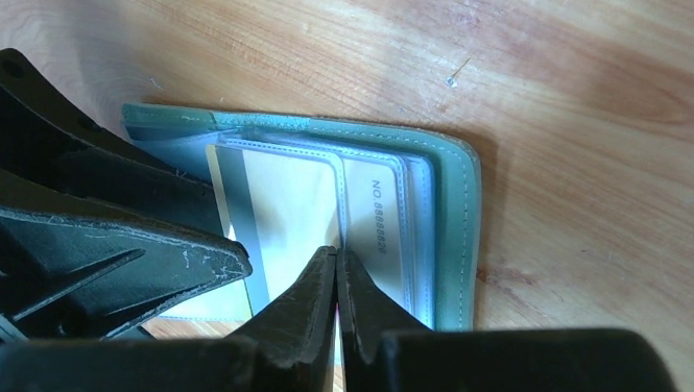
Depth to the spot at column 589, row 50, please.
97 millimetres.
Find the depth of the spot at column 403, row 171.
123 millimetres.
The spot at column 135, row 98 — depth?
196 millimetres.
